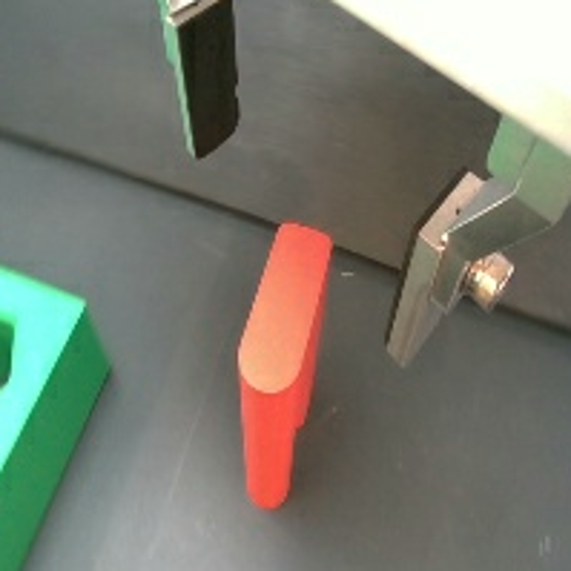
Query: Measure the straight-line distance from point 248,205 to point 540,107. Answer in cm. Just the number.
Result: 26.9
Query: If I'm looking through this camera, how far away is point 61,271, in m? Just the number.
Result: 0.309
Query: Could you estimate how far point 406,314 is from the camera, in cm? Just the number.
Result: 12.4
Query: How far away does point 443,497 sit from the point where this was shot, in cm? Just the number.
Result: 24.4
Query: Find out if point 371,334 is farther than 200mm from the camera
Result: yes
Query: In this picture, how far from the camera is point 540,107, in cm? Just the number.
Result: 6.6
